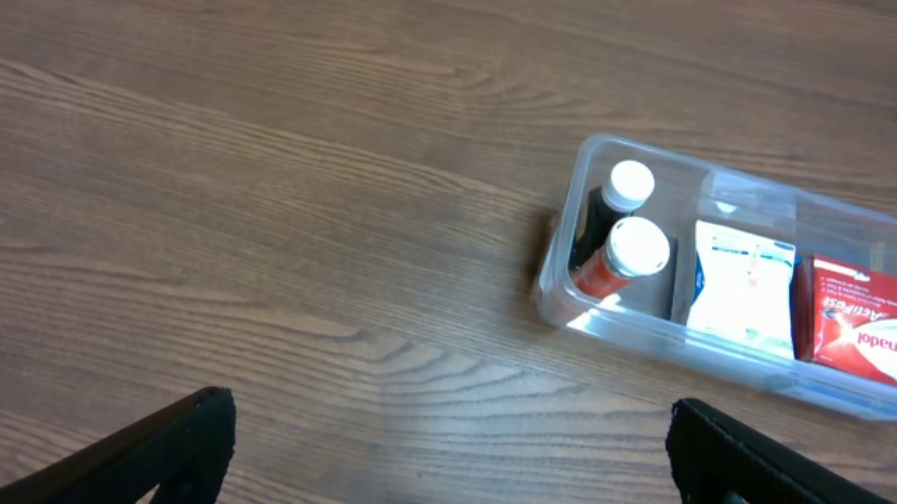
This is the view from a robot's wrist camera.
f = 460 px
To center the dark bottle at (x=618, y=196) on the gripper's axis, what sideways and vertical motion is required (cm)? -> right: 11.0 cm, down: 2.5 cm
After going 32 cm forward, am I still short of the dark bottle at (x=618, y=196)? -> no
